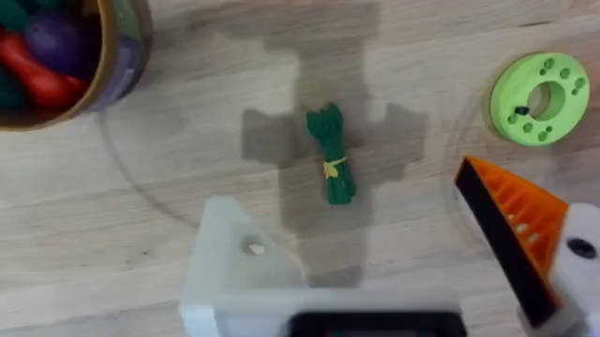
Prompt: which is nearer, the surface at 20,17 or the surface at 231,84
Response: The surface at 20,17 is closer.

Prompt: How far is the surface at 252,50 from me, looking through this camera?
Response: 33.1 cm from the camera.

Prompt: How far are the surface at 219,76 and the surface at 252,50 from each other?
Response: approx 4.1 cm

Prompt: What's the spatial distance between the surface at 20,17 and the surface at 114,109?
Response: About 10.1 cm apart.

